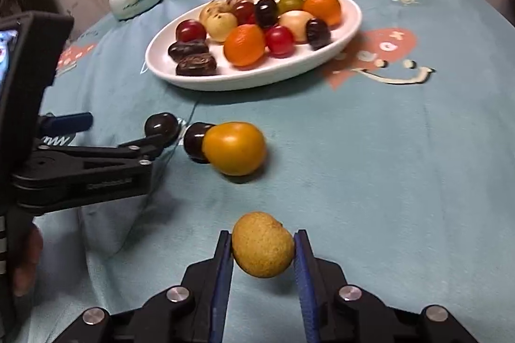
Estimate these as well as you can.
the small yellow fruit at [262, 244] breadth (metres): 0.027
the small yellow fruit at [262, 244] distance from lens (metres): 0.106
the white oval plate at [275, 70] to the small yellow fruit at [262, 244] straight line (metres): 0.160
